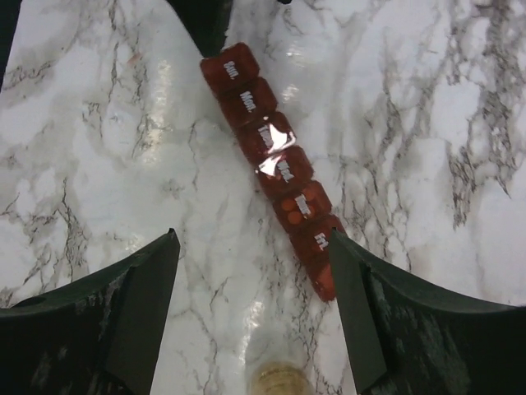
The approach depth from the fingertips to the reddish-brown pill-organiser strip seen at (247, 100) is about 0.124 m.
